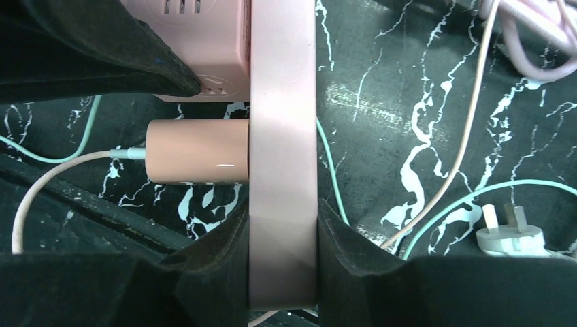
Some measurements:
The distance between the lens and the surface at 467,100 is 20.3 centimeters.
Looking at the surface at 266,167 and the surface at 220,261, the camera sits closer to the surface at 220,261.
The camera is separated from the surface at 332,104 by 21.2 centimeters.
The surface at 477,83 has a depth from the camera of 20.1 centimeters.
